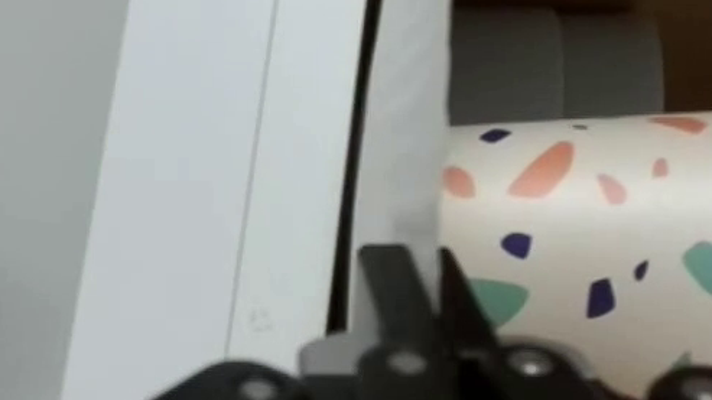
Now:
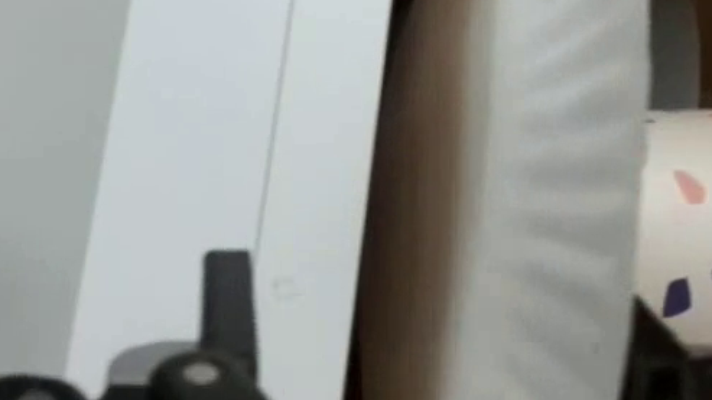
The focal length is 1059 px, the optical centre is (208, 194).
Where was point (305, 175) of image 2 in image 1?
[282, 215]
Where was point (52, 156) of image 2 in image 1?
[44, 182]
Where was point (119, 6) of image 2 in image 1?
[109, 36]
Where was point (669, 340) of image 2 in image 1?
on the gripper
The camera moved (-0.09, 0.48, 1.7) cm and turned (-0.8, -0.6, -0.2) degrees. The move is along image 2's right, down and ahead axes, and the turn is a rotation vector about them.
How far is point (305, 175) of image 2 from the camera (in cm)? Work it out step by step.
In image 1: (282, 215)
Lens distortion: small
Without the rotation = (282, 215) rotated by (0.8, 0.6, 0.2) degrees = (293, 200)
Disparity in y = 200 - 175 = 25 px
Pixels from centre = 200 - 194 = 6 px
Depth = (focal length × move down - pixels from centre × move ahead) / disparity = (1059 × 0.48 - 6 × 1.7) / 25 = (508.32 - 10.2) / 25 = 498.12 / 25 = 19.9 cm
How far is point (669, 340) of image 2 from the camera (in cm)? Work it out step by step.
In image 1: it moves with the camera, so can't triangulate
Depth ≈ 13.5 cm
